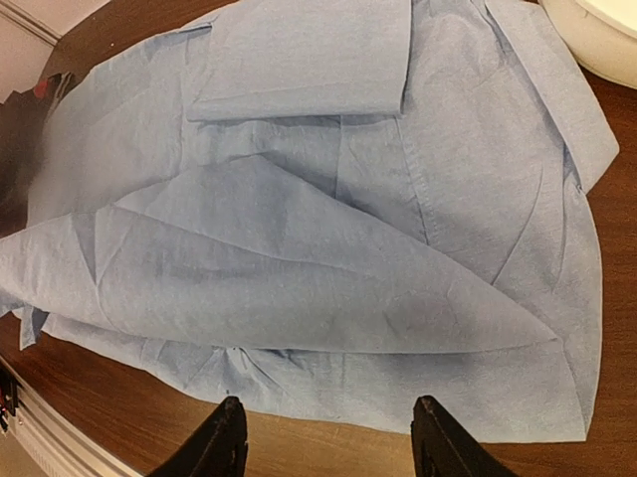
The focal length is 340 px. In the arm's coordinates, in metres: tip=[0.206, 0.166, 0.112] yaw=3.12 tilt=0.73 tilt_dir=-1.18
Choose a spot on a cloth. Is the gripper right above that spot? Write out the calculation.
Cloth: at (339, 247)
Where the gripper would land: (382, 372)
Error right in the picture ≈ -0.014 m
Error up in the picture ≈ 0.064 m
Picture right, in the arm's axes = (cos(yaw), sin(yaw)) = (cos(3.12), sin(3.12)) = (-1.000, 0.022)
Picture up, in the arm's axes = (-sin(yaw), cos(yaw)) = (-0.022, -1.000)
Move = error right × picture right + error up × picture up = -0.014 × (-1.000, 0.022) + 0.064 × (-0.022, -1.000) = (0.013, -0.064) m
New position = tip + move = (0.206, 0.166) + (0.013, -0.064) = (0.219, 0.102) m
Length of the move = √(0.013² + (-0.064)²) = 0.065 m
Lined up (within 0.02 m)? 0.065 ≥ 0.02, so no
